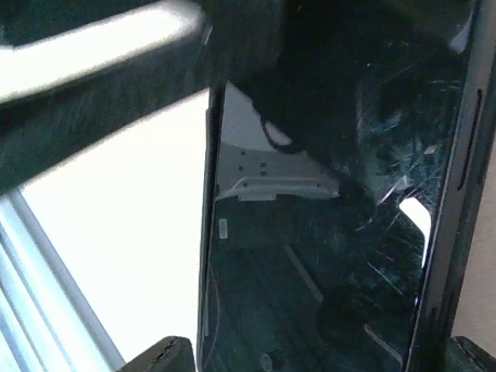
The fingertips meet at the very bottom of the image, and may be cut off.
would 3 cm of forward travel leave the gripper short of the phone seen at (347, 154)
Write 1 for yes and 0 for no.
0

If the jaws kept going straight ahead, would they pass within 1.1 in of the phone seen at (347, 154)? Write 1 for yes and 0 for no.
0

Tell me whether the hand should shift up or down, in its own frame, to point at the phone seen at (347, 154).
up

